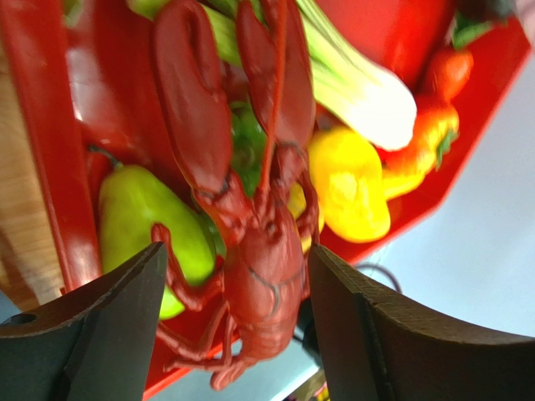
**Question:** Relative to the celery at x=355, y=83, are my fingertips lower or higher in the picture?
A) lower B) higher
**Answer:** A) lower

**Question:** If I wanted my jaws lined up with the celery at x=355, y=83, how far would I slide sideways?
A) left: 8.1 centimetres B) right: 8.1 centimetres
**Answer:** B) right: 8.1 centimetres

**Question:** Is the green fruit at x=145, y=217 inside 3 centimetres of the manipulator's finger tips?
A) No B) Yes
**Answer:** A) No

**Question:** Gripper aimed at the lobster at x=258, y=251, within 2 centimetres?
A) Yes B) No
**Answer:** B) No

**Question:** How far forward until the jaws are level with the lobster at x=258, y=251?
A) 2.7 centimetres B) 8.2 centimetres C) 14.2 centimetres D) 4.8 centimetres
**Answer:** A) 2.7 centimetres

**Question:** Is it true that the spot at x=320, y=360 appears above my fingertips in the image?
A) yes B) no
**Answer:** B) no

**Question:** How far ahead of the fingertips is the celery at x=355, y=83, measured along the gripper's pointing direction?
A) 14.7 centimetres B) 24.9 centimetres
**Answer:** A) 14.7 centimetres

